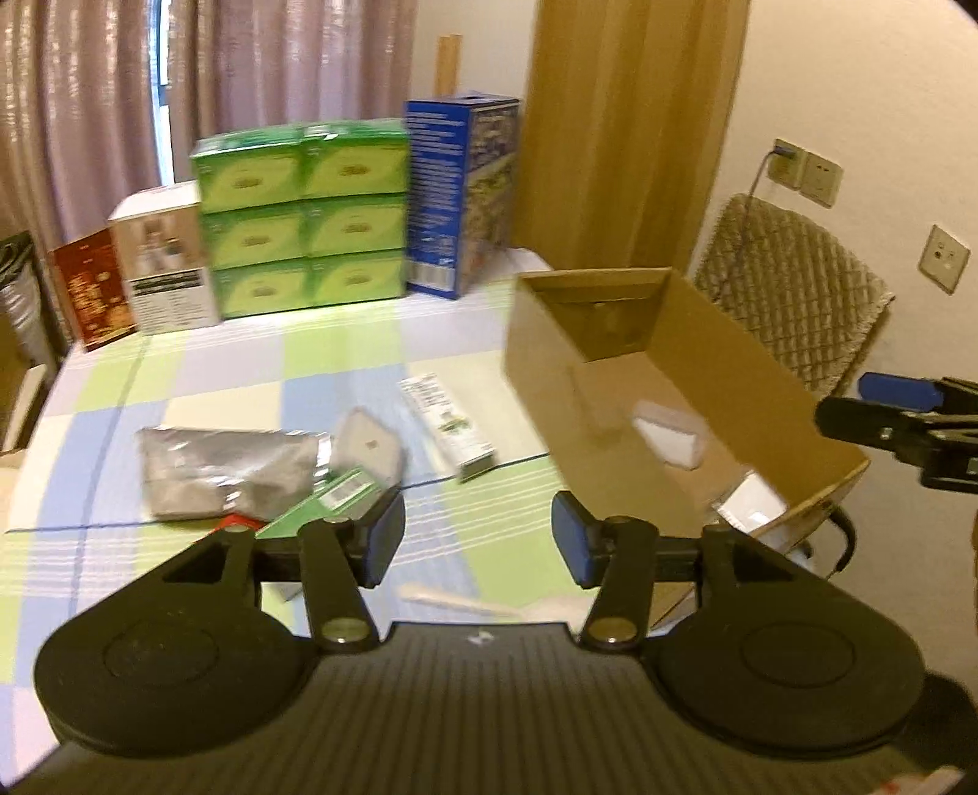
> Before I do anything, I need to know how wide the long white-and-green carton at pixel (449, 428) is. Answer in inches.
1.6in.
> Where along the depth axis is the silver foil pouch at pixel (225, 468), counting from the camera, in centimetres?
32.2cm.
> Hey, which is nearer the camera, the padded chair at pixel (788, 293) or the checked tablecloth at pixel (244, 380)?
The checked tablecloth.
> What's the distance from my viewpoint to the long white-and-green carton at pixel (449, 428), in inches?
16.2in.
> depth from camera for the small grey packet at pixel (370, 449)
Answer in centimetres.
36.5cm.
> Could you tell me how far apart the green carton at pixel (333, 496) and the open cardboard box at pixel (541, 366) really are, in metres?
0.218m.
